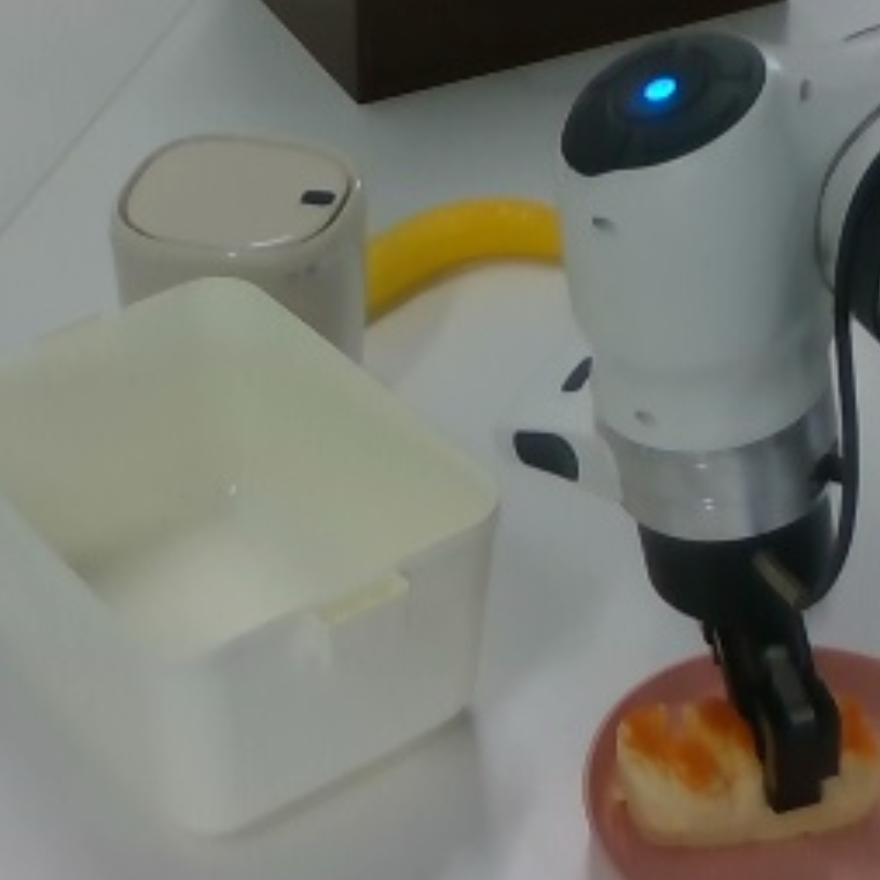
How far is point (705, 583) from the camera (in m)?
0.813
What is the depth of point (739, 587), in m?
0.809
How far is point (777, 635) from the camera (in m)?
0.826
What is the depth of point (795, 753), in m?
0.834
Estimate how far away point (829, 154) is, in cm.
72.4
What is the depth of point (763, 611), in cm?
81.7
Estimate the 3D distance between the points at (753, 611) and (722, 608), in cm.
1.2
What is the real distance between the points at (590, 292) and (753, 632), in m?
0.175
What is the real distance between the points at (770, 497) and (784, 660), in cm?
9.4
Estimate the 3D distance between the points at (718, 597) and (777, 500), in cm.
5.9
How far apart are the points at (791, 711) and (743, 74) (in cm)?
26.6
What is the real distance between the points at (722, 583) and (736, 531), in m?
0.036
